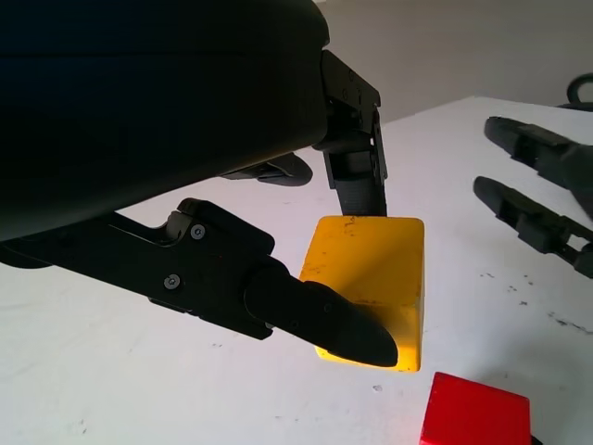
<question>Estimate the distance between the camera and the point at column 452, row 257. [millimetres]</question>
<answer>365 millimetres</answer>
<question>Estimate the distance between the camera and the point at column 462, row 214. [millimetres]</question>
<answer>422 millimetres</answer>
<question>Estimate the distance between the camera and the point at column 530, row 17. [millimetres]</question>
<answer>677 millimetres</answer>
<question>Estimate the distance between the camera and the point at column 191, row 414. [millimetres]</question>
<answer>268 millimetres</answer>
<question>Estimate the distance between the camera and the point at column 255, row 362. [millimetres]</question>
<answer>294 millimetres</answer>
